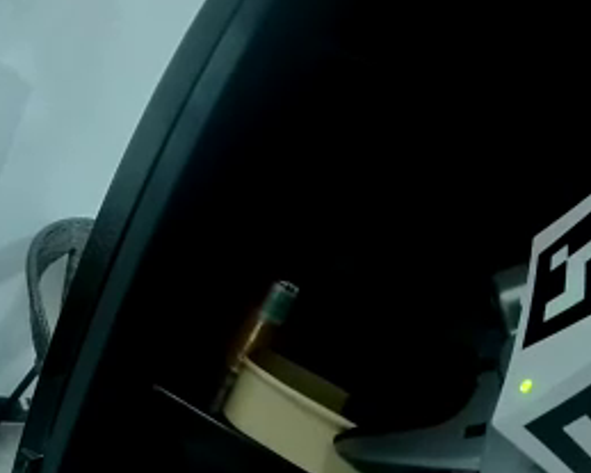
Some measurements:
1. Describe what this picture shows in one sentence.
A gripper with black-and-white square markers reaches a cream-colored, round-rimmed container beside a small upright cylindrical object, inside a dark space with a curved dark edge and a pale surface beyond it.
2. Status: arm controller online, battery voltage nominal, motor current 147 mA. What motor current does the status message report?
The reported motor current is 147 mA.
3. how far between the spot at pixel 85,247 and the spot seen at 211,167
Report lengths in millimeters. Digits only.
77
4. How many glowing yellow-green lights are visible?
Just one
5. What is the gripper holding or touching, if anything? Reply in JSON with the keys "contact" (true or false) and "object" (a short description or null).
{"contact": true, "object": "cream-colored round container"}
